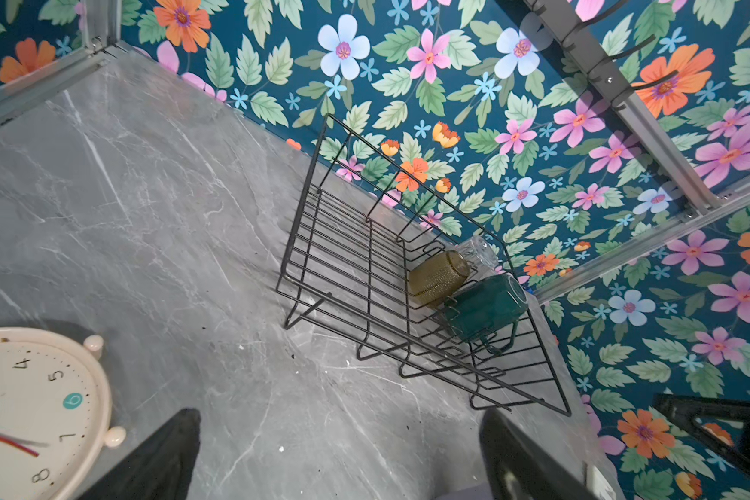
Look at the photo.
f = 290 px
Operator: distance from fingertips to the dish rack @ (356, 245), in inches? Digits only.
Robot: 17.0
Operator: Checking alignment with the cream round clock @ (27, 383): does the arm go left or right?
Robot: left
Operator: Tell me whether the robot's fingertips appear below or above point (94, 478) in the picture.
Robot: above
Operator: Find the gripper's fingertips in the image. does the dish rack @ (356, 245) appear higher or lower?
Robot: higher
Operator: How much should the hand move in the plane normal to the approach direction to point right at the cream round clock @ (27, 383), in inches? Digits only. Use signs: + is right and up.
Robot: [-8.4, -2.8]
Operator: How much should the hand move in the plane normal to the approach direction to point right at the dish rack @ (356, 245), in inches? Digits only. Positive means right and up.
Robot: [1.3, -4.8]
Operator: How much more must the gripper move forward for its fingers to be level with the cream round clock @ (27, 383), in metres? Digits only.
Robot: 0.082
